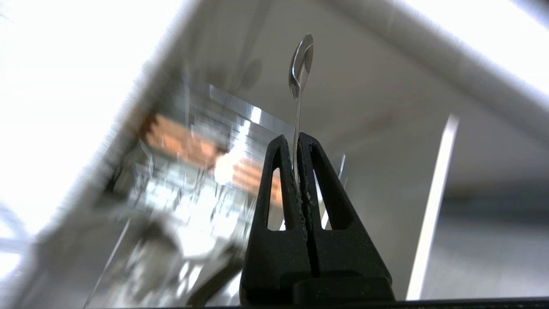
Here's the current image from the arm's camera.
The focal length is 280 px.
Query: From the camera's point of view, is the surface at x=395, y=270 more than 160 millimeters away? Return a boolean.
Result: True
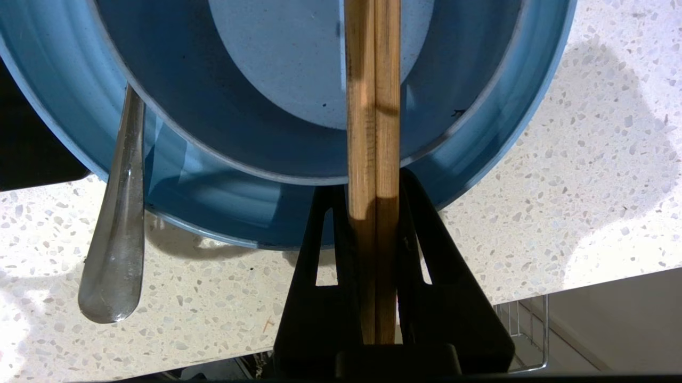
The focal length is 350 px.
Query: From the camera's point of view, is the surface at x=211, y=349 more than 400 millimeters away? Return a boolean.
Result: False
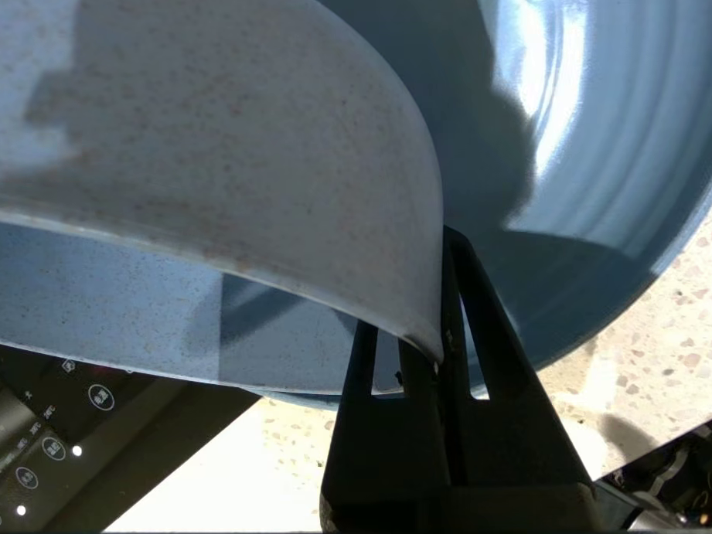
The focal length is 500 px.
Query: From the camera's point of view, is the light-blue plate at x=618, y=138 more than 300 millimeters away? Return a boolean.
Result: False
